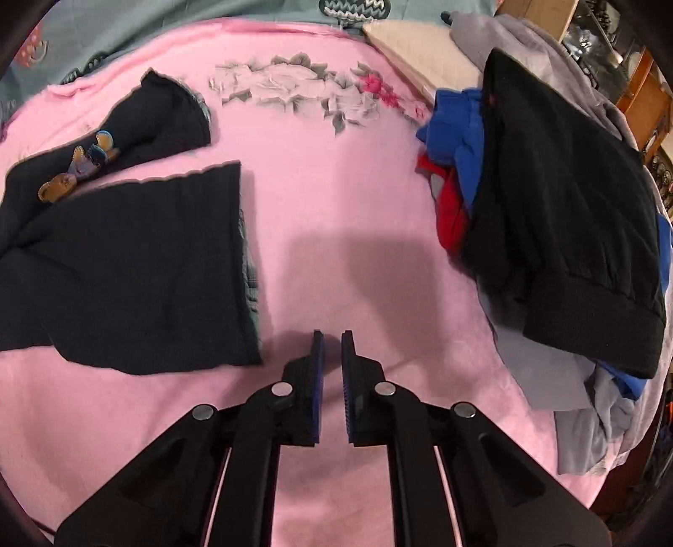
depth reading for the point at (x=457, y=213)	7 in.
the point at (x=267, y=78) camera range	9 in.
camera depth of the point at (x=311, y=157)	8 in.
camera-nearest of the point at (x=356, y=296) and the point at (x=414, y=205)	The point at (x=356, y=296).
